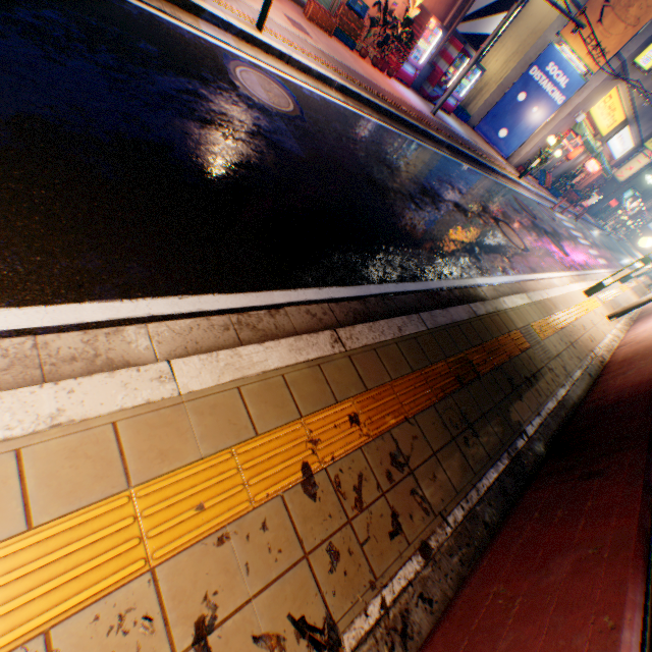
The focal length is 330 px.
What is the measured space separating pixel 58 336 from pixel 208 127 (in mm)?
3189

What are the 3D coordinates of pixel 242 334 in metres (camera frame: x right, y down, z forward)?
(-0.64, 0.07, 2.53)

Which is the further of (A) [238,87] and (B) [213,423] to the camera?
(A) [238,87]

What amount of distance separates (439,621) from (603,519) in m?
1.17

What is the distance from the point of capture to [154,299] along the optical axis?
2303 mm

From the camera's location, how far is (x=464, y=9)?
12.1 metres

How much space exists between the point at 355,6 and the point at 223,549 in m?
13.4

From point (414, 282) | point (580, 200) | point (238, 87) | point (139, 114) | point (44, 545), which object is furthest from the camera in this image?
point (580, 200)

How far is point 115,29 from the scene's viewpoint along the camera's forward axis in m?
3.97

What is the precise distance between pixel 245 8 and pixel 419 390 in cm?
847

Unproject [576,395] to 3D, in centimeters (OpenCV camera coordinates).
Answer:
(384, 107, 500)

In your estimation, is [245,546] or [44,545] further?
[245,546]

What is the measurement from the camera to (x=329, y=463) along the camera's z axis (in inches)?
83.0

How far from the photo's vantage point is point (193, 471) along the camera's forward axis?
1.65m

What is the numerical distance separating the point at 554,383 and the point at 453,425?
2910mm

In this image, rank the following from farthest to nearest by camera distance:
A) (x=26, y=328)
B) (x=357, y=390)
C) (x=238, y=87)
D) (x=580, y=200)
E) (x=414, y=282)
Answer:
(x=580, y=200), (x=238, y=87), (x=414, y=282), (x=357, y=390), (x=26, y=328)

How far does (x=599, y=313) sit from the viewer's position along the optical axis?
31.8 feet

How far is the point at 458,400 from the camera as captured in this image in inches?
129

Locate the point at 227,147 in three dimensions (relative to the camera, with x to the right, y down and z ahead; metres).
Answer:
(-1.18, -2.14, 3.90)

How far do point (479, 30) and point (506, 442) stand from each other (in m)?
17.0

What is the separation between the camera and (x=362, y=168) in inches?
236

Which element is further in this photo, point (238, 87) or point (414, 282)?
point (238, 87)

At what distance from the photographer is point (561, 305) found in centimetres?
773
